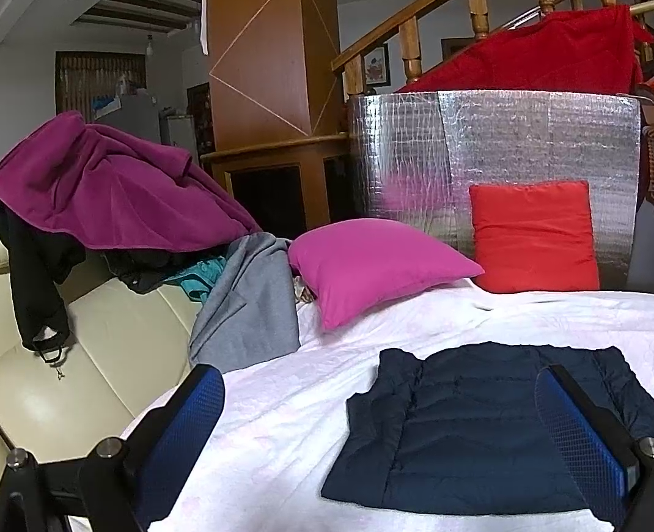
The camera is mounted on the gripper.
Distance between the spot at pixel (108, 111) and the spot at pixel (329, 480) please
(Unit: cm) 442.2 cm
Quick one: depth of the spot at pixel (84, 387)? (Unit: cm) 56.1 cm
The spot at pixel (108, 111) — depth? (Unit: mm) 3475 mm
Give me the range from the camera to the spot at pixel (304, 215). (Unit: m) 1.205 m
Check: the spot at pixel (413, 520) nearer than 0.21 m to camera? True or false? False
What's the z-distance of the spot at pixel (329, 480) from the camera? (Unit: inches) 16.5 in
